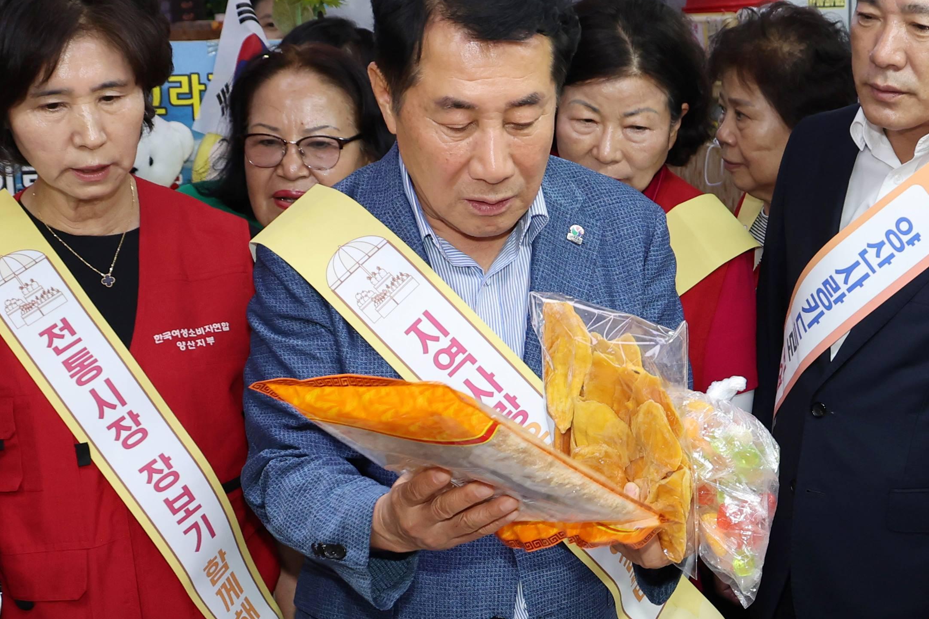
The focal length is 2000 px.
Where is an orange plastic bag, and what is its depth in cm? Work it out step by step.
Location: (475, 455)
Edge pixels: (260, 380), (676, 545)
Size in the image = sqrt((676 - 260)**2 + (545 - 380)**2) = 448 px
Real size ~ 36.0 cm
Distance from the camera = focal length * real size / size in the image = 2000 * 36.0 / 448 = 160.7 cm
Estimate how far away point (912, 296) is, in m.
2.40
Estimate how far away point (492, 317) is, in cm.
217.8
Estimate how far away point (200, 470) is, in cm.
241.4
